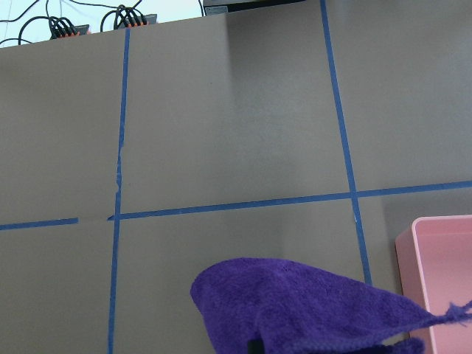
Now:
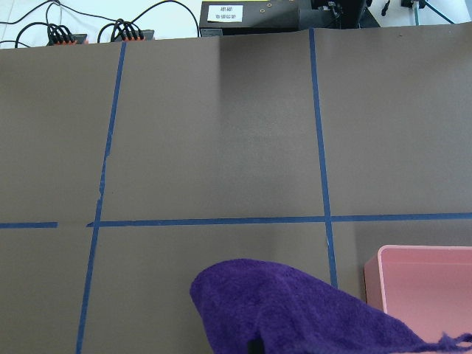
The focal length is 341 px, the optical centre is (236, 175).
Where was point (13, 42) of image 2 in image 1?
[16, 39]
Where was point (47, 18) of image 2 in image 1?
[47, 11]
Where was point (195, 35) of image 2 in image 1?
[199, 15]
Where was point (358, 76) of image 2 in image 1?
[375, 42]
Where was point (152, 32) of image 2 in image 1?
[155, 16]
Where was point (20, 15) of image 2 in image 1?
[20, 11]
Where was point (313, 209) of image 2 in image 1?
[337, 186]
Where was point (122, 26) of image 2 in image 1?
[123, 13]
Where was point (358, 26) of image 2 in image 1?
out of view
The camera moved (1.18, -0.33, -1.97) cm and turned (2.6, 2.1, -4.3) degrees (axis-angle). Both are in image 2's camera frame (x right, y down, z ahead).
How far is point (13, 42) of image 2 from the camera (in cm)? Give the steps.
Same point in image 1: (16, 39)
Lens distortion: small
Corrected for the turn = (16, 39) rotated by (-2.6, -2.1, 4.3) degrees = (13, 37)
Shift in y = 37 - 42 = -5 px, too small to triangulate
Estimated depth ≈ 89.4 cm
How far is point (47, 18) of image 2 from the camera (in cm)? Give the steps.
Same point in image 1: (47, 11)
Lens distortion: small
Corrected for the turn = (47, 11) rotated by (-2.6, -2.1, 4.3) degrees = (47, 13)
Shift in y = 13 - 18 = -5 px, too small to triangulate
Estimated depth ≈ 92.7 cm
